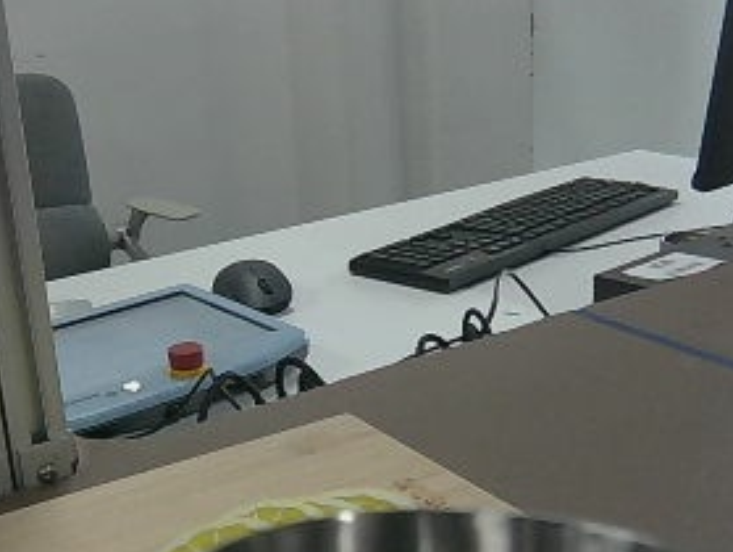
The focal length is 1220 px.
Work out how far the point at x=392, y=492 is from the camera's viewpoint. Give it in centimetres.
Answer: Close to 54.5 centimetres.
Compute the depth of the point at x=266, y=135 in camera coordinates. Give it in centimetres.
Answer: Somewhere near 291.2 centimetres.
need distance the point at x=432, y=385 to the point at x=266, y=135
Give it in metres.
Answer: Approximately 2.246 metres.
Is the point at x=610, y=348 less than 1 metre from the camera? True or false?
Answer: true
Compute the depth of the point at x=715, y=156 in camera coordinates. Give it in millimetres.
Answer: I'd estimate 987 millimetres.
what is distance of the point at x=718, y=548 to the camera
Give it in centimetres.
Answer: About 52.4 centimetres from the camera.
